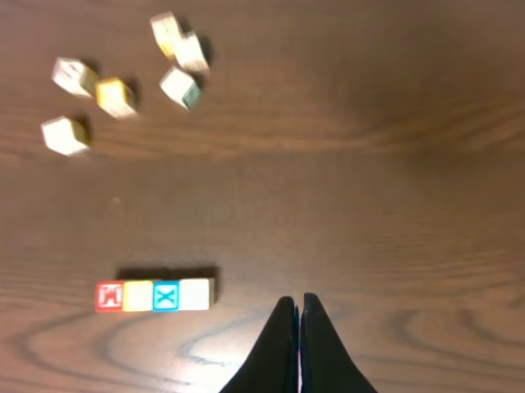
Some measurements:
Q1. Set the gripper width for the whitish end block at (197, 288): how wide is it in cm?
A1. 3.6

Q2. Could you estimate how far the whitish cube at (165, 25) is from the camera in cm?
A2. 42.9

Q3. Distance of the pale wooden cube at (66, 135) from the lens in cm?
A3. 41.0

